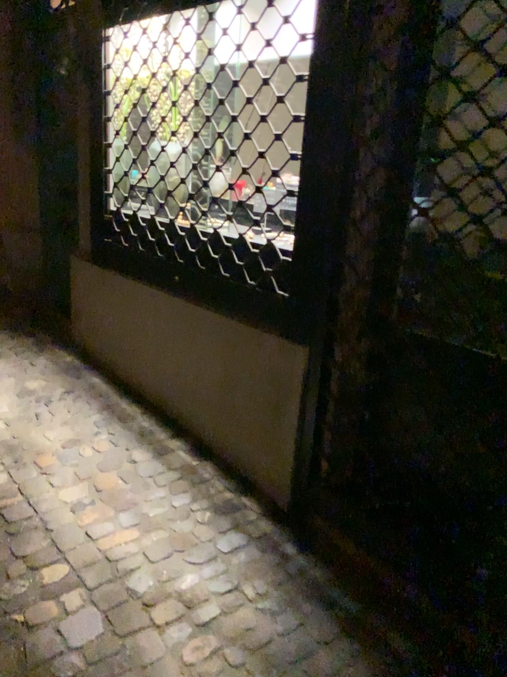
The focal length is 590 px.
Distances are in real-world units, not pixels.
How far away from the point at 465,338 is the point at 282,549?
950 millimetres

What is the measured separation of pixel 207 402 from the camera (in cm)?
254

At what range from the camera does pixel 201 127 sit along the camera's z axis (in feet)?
7.75

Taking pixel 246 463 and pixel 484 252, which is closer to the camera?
pixel 484 252

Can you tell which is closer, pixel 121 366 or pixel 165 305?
pixel 165 305

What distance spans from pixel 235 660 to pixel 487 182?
141 centimetres

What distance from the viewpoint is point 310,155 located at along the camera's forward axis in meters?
1.92

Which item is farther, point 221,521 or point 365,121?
point 221,521

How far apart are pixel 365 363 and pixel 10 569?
1.33 meters

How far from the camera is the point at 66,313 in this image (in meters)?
3.89

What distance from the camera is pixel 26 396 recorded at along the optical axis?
2.85 meters

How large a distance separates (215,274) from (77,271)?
1.32 meters

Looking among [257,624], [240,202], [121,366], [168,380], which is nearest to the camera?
[257,624]

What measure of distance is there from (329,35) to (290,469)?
1462mm

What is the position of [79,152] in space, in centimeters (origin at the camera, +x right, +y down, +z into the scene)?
(-96, -102, 321)

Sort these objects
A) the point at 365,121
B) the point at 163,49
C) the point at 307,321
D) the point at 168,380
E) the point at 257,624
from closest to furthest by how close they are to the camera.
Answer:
the point at 257,624, the point at 365,121, the point at 307,321, the point at 163,49, the point at 168,380

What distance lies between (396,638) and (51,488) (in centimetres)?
131

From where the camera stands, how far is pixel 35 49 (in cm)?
392

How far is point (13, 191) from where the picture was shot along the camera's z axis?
4293 mm

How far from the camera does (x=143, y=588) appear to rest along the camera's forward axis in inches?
70.3

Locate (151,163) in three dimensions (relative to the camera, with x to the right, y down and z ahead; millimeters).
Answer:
(-463, -797, 2661)

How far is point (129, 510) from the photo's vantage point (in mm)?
2119

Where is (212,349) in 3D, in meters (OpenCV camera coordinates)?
(-0.17, 0.05, 2.47)
